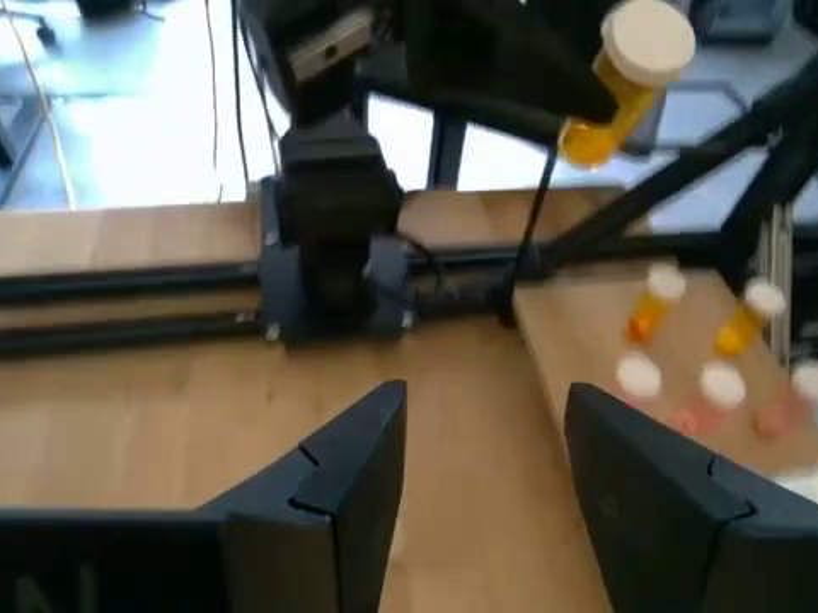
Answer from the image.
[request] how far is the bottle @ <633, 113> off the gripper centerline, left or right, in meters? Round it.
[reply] 0.06 m right, approximately.
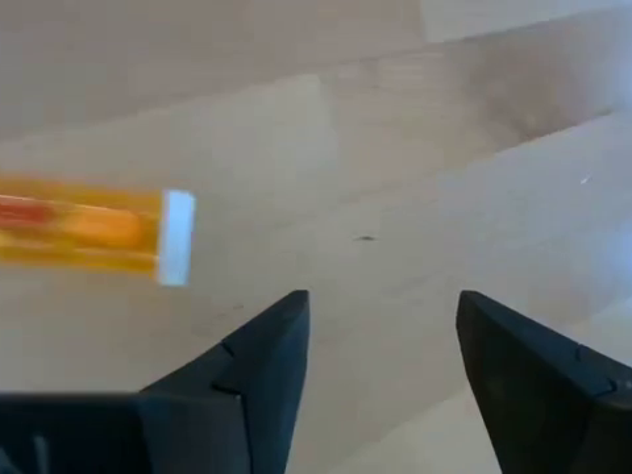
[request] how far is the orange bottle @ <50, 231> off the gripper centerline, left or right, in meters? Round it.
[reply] 0.09 m left, approximately.
